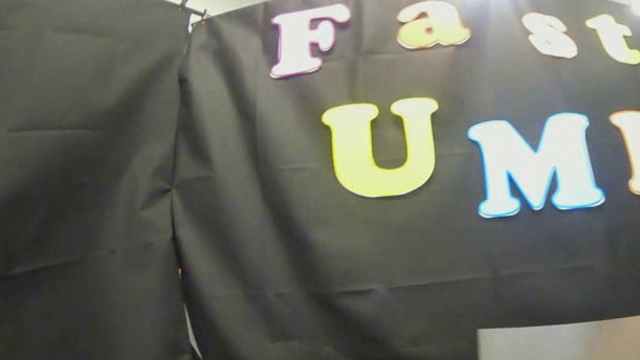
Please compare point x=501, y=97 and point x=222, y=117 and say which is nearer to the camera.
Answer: Point x=501, y=97
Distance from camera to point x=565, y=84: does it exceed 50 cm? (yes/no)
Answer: Yes
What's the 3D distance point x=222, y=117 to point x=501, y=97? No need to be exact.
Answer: 86 cm
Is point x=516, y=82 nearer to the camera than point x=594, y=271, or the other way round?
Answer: Point x=594, y=271
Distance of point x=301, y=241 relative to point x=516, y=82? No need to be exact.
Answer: 85 cm
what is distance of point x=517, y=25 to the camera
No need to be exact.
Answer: 93 cm
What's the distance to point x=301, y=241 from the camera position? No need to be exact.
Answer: 94 cm
